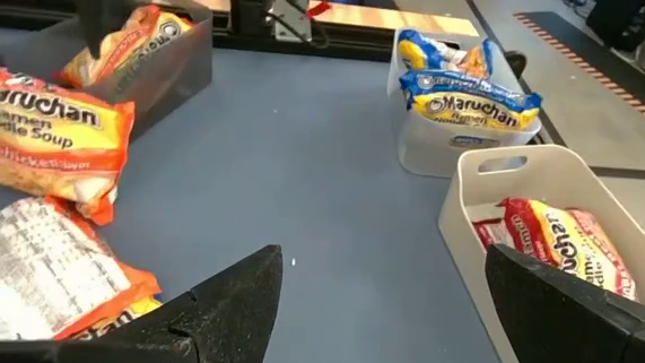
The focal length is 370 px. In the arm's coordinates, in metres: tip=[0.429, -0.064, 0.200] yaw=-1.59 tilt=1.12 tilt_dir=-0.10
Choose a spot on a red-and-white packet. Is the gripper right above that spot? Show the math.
Red-and-white packet: at (559, 243)
Spot straight below the gripper: below the picture
Offset right in the picture ~ 0.153 m
Offset up in the picture ~ 0.100 m
Picture right, in the arm's axes = (cos(yaw), sin(yaw)) = (cos(-1.59), sin(-1.59)) = (-0.019, -1.000)
Picture up, in the arm's axes = (-sin(yaw), cos(yaw)) = (1.000, -0.019)
Move = offset right * picture right + offset up * picture up = 0.153 * (-0.019, -1.000) + 0.100 * (1.000, -0.019) = (0.097, -0.155) m
New position = tip + move = (0.429, -0.064) + (0.097, -0.155) = (0.526, -0.219) m
Distance to move = sqrt(0.097**2 + (-0.155)**2) = 0.183 m
Lined up (within 0.02 m)? 0.183 >= 0.02, so no
